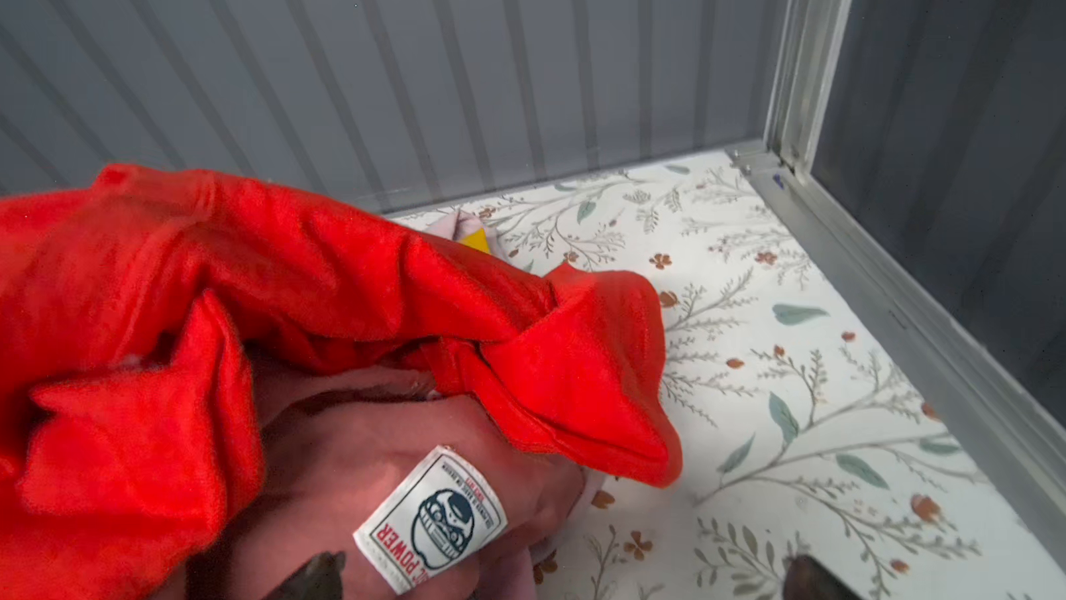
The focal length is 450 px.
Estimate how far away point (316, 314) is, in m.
0.137
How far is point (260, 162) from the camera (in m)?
0.433
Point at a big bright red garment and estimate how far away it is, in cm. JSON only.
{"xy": [116, 287], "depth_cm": 10.0}
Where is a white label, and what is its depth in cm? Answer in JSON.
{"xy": [438, 519], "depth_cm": 14.7}
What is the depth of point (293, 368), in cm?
14.2
